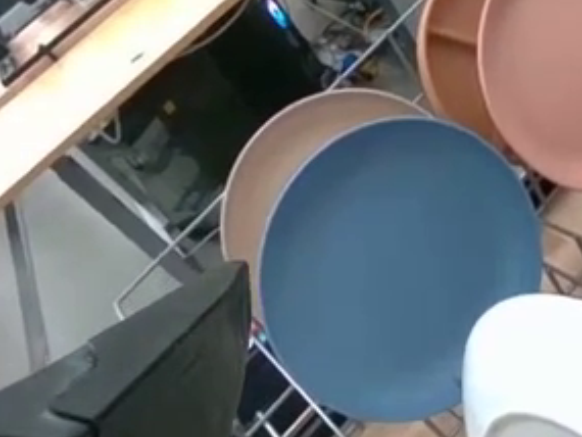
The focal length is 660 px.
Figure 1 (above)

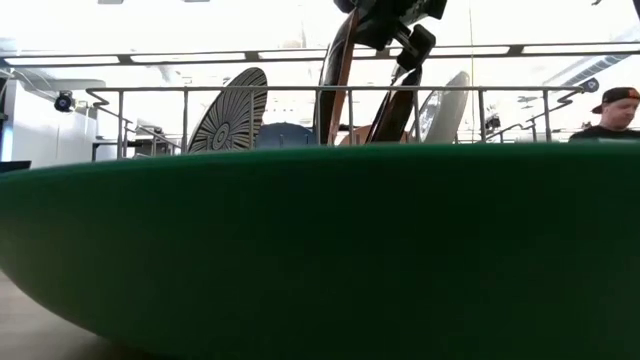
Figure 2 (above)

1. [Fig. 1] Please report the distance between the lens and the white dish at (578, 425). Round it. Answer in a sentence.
Looking through the camera, the white dish at (578, 425) is about 22 cm away.
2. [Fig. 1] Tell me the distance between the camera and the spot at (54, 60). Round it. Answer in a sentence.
The depth of the spot at (54, 60) is 225 cm.
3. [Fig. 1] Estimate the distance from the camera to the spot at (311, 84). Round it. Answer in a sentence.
Along the camera's viewing axis, the spot at (311, 84) is 265 cm out.
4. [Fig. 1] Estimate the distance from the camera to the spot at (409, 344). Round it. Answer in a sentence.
The camera sees the spot at (409, 344) at a depth of 44 cm.
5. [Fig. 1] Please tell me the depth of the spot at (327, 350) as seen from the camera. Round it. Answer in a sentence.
As far as I can tell, the spot at (327, 350) is 43 cm from the camera.
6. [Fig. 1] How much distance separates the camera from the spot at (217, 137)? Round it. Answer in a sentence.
The spot at (217, 137) appears at a camera distance of 237 cm.
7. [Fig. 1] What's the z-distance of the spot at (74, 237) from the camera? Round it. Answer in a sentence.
From where the picture was taken, the spot at (74, 237) is about 319 cm away.
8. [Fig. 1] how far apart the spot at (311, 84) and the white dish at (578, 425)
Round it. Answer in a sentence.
The real-world distance between the spot at (311, 84) and the white dish at (578, 425) is approximately 251 cm.
